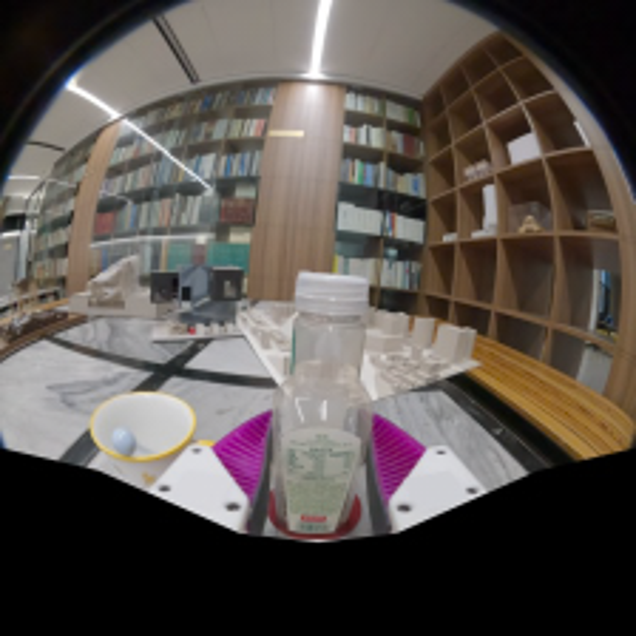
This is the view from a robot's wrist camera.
[INFO] pixel (279,160) z distance from camera: 2.03 m.
[INFO] pixel (183,302) z distance from camera: 0.67 m.
[INFO] pixel (393,245) z distance from camera: 2.57 m.
